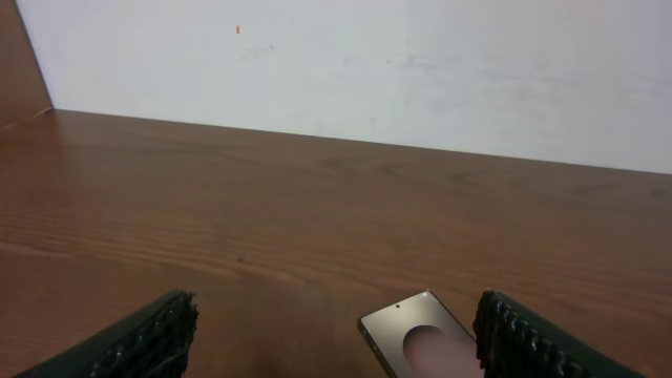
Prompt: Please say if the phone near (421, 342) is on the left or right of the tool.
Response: right

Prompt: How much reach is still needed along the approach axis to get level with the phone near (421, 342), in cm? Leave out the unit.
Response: 11.9

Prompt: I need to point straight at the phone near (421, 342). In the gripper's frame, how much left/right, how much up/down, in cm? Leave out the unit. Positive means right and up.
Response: [6.7, -15.7]

